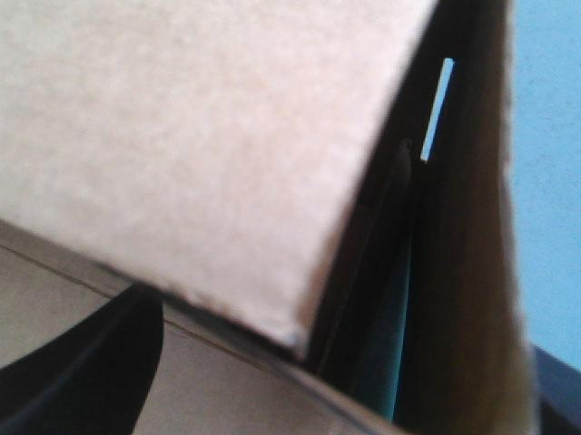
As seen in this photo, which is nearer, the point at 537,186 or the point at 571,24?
the point at 537,186

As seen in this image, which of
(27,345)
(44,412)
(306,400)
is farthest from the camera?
(27,345)

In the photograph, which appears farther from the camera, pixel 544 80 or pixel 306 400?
pixel 544 80

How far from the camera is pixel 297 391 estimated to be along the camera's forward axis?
0.698ft

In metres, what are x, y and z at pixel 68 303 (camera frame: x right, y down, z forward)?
(-0.120, 0.058, 0.246)

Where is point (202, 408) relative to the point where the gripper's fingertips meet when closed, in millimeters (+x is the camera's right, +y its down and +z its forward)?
(-43, 69, 94)

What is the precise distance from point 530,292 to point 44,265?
257mm

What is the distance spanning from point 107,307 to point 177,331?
139mm

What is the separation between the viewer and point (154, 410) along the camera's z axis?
0.717 feet

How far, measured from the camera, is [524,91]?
255mm

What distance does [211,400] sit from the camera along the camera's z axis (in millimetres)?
217

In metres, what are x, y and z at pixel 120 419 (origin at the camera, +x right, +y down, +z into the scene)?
(-0.036, 0.048, 0.097)

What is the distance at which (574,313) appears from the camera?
0.686ft

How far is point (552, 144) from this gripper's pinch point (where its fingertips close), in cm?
19.2

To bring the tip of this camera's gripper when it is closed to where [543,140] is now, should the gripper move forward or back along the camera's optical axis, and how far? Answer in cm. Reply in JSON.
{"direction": "forward", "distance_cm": 12.0}

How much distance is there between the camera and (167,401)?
220mm

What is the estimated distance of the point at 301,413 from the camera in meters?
0.209

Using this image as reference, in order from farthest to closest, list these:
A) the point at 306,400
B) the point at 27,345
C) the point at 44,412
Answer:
the point at 27,345 → the point at 306,400 → the point at 44,412

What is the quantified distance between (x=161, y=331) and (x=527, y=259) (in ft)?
0.594

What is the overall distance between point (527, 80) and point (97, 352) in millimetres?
261

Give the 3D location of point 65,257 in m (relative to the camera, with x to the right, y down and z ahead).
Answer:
(-0.127, 0.035, 0.257)

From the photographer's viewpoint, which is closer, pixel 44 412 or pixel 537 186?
pixel 44 412

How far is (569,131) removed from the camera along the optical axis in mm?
242

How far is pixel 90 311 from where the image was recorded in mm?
243

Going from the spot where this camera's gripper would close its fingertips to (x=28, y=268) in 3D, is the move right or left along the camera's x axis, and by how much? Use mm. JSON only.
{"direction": "left", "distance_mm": 149}

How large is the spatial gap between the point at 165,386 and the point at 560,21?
0.986ft

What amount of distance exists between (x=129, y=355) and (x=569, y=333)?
0.645 ft
